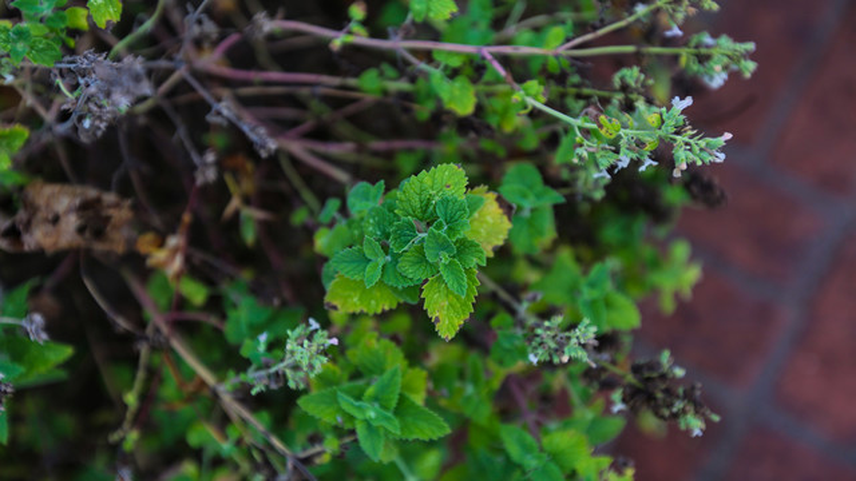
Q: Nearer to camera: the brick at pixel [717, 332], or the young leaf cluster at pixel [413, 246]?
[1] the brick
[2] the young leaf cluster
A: 2
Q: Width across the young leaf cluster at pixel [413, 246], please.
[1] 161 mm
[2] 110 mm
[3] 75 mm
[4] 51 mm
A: 3
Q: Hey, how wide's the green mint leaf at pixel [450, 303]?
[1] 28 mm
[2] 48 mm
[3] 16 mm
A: 1
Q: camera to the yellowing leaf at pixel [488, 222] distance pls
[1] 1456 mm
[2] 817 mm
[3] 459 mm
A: 3
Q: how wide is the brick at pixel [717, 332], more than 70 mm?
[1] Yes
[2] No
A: 1
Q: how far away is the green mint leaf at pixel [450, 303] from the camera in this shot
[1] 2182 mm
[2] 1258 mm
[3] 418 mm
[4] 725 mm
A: 3
